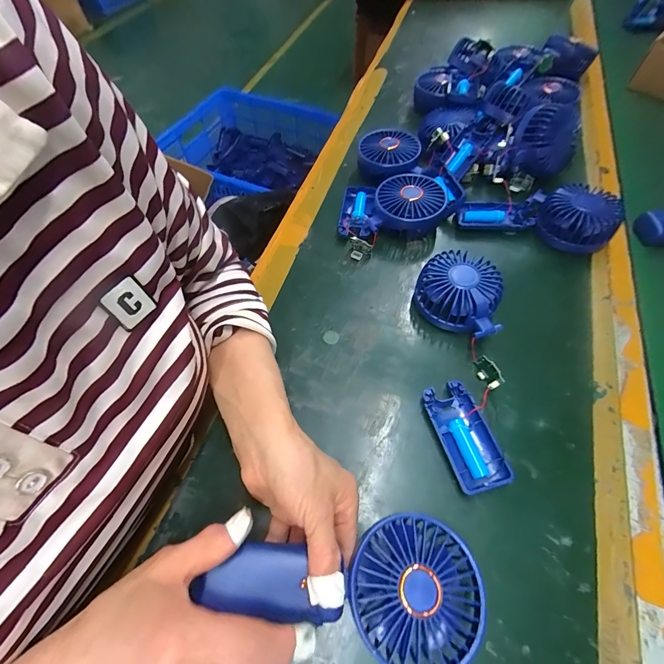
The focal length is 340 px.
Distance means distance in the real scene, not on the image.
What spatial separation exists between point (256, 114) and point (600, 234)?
145.6 centimetres

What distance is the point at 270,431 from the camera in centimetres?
23.9

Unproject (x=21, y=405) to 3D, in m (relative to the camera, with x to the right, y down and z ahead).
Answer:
(-0.143, 0.034, 0.156)

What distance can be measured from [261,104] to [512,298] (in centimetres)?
144.2

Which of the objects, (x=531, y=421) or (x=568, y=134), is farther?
(x=568, y=134)

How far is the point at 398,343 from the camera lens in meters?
0.362

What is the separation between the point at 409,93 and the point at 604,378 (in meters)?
0.578

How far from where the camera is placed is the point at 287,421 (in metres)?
0.247

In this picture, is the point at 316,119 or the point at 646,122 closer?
the point at 646,122

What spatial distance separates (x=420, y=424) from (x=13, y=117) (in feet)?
1.071

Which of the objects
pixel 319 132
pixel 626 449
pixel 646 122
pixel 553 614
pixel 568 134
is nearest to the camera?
pixel 553 614

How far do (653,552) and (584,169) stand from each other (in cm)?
49.5

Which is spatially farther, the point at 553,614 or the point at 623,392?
the point at 623,392

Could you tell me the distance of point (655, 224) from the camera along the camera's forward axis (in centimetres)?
40.6

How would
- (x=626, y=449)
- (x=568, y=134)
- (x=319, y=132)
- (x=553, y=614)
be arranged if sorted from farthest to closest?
1. (x=319, y=132)
2. (x=568, y=134)
3. (x=626, y=449)
4. (x=553, y=614)

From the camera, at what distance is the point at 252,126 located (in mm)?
1469

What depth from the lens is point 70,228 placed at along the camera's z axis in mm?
163

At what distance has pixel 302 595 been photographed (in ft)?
0.698

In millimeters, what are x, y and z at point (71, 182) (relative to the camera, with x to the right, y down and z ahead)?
(-123, -71, 160)

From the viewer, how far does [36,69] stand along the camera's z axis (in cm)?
13.9

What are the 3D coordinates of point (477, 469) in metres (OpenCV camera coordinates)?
(0.122, 0.116, 0.285)

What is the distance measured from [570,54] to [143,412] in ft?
2.737

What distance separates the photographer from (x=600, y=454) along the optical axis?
29.4 cm
